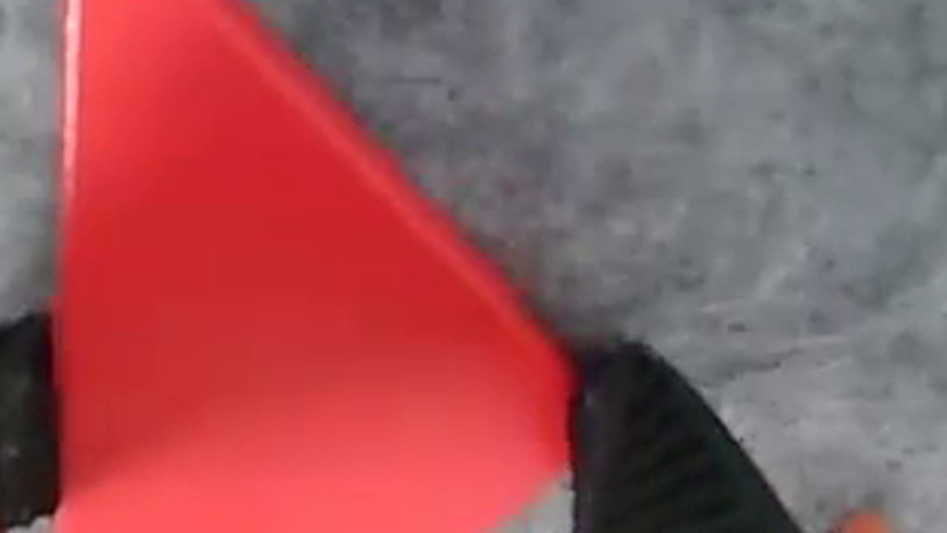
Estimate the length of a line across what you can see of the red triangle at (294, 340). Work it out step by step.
Physical size ≈ 4.2 cm
Edge pixels: (55, 334), (554, 348)
Size in pixels = √((554 − 55)² + (348 − 334)²) = 499 px
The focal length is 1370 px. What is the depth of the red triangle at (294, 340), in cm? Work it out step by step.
Distance from the camera = focal length × physical size ÷ size in pixels = 1370 × 4.2 ÷ 499 = 11.5 cm
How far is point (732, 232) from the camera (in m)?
0.119
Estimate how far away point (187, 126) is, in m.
0.104
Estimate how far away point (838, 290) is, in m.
0.121
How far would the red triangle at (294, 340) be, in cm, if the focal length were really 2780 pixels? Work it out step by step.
Distance from the camera = focal length × physical size ÷ size in pixels = 2780 × 4.2 ÷ 499 = 23.4 cm
